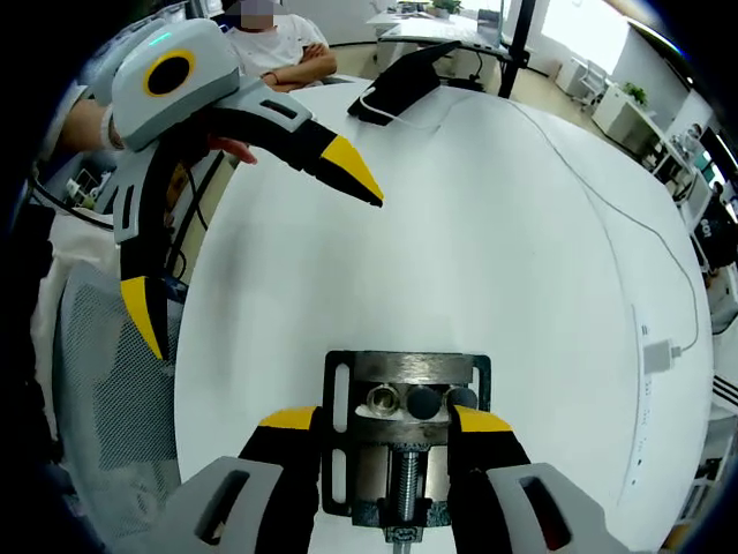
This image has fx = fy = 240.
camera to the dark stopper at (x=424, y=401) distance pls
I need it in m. 0.125 metres
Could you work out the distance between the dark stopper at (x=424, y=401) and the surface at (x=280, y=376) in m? 0.129 metres
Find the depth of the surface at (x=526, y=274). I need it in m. 0.216 metres
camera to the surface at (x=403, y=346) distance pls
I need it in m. 0.197 metres
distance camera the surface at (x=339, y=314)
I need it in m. 0.207 metres
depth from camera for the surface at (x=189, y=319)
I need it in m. 0.208 metres
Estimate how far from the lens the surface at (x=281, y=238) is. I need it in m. 0.234 metres
